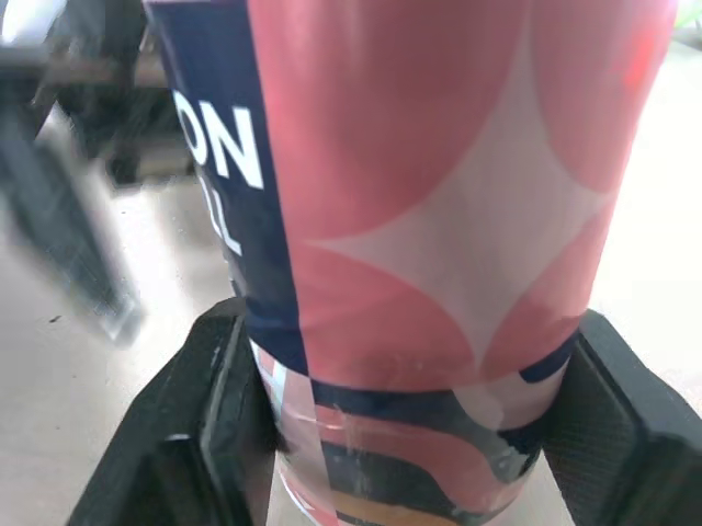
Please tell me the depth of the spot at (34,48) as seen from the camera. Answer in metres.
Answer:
The spot at (34,48) sits about 0.107 metres away.
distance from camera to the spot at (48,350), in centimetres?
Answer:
The camera is 13.5 centimetres from the spot at (48,350).
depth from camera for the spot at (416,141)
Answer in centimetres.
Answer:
I'd estimate 4.5 centimetres.
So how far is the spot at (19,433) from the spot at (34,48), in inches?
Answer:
roughly 4.0 inches
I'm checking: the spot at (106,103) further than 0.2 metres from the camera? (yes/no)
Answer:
No.
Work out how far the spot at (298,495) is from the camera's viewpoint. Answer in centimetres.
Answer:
7.9 centimetres, roughly.
